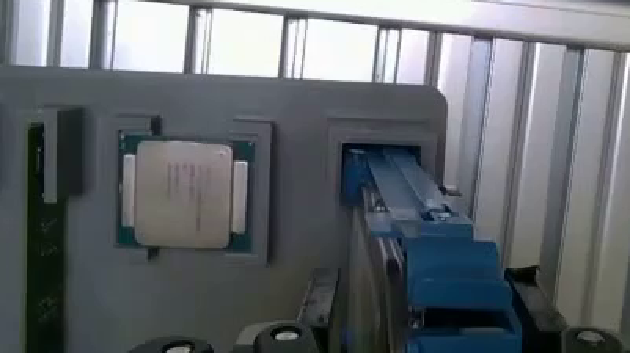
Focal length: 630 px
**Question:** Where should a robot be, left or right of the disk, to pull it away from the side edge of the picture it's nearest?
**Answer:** Left

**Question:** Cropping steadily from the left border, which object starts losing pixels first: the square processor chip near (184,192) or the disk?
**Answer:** The square processor chip

